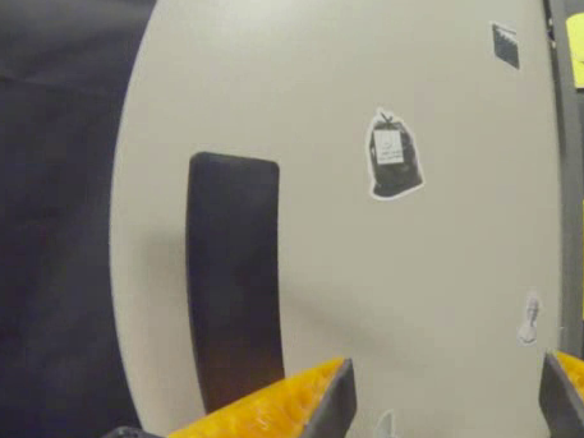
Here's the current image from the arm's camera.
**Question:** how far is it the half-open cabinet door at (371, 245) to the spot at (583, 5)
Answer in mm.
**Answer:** The vector from the half-open cabinet door at (371, 245) to the spot at (583, 5) has a length of 978 millimetres.

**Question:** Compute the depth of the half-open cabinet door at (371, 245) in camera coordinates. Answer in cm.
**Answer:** The half-open cabinet door at (371, 245) sits 20.2 centimetres from the camera.

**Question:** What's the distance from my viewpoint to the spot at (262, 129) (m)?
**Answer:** Along the camera's viewing axis, the spot at (262, 129) is 0.176 metres out.

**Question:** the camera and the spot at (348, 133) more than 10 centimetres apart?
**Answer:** Yes.

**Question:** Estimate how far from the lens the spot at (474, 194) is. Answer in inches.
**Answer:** The spot at (474, 194) sits 9.5 inches from the camera.

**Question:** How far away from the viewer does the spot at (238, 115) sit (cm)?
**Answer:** The spot at (238, 115) has a depth from the camera of 17.0 centimetres.

